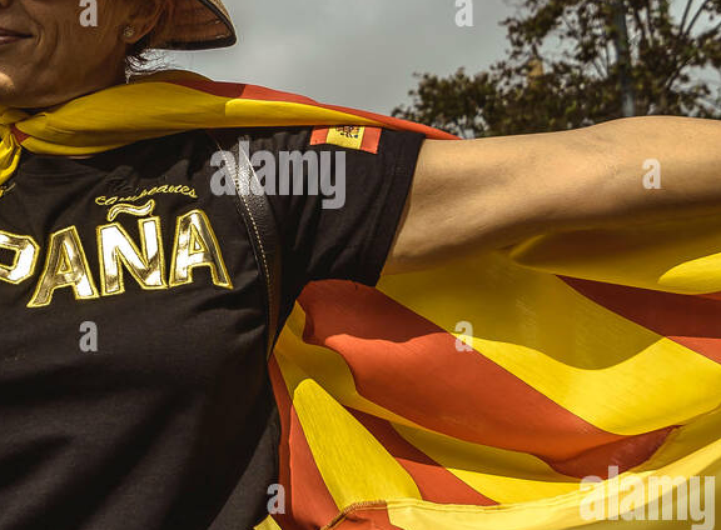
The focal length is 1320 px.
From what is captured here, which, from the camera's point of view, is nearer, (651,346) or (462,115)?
(651,346)

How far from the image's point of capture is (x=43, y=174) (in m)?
2.20

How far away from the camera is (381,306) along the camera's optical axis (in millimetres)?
2557

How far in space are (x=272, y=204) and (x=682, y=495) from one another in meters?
0.92

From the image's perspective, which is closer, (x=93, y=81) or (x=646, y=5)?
(x=93, y=81)

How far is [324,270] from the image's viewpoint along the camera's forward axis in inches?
85.1

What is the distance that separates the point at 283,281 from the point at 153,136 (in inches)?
14.2

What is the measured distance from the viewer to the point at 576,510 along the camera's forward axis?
244cm

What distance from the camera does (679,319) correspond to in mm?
2576

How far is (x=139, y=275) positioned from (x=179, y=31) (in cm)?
70

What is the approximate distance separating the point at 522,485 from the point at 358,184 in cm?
74

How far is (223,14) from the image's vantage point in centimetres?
247

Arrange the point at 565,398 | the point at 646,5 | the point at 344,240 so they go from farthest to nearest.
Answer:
1. the point at 646,5
2. the point at 565,398
3. the point at 344,240

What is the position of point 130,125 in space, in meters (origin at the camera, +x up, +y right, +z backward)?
(0.24, -0.39, -2.21)

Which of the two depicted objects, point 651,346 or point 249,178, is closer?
point 249,178

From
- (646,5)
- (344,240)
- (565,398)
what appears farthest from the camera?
(646,5)

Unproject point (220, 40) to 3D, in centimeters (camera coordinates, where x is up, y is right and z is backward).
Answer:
(44, -28, -257)

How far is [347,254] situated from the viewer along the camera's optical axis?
2.14 meters

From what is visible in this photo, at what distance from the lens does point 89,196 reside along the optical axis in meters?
2.16

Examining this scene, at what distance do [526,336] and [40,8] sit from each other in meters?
1.09

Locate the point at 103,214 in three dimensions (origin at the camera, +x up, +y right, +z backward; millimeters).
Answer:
(83, -421, -2127)

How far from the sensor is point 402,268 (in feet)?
7.30

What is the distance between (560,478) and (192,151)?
0.94 m
